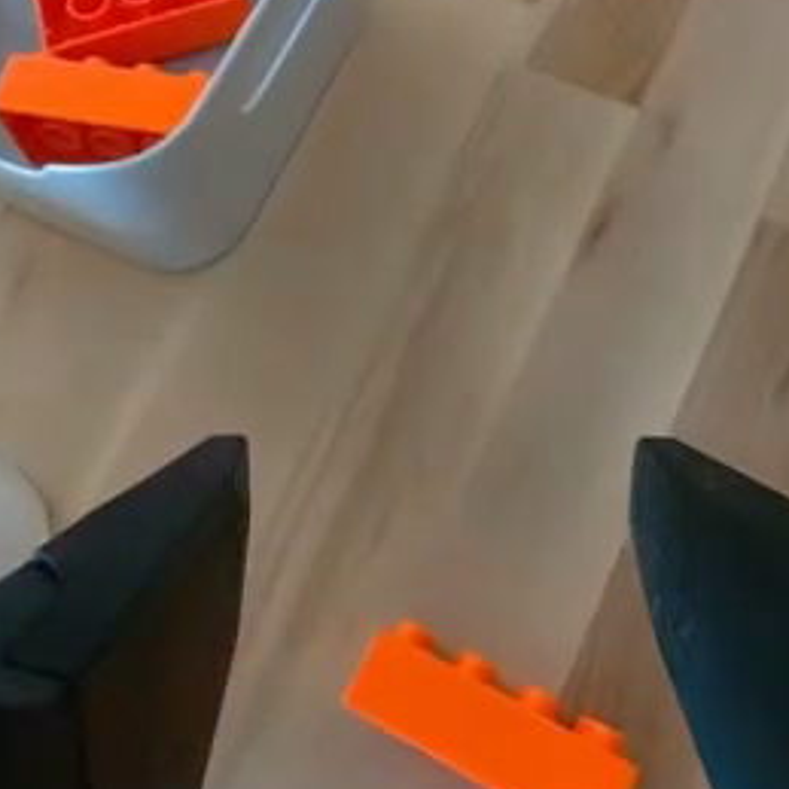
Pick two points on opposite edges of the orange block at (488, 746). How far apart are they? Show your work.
Physical span ≈ 2.3 cm
Edges: (470, 780), (521, 687)
Apparent span = √((521 - 470)² + (780 - 687)²) = 106 px
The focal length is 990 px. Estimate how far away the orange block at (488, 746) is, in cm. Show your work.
Depth = focal length × physical span / apparent span = 990 × 2.3 / 106 = 21.5 cm
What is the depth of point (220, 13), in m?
0.30
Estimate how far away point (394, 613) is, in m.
0.26
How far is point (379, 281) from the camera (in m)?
0.29
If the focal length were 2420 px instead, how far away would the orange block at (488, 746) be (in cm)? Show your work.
Depth = focal length × physical span / apparent span = 2420 × 2.3 / 106 = 52.5 cm
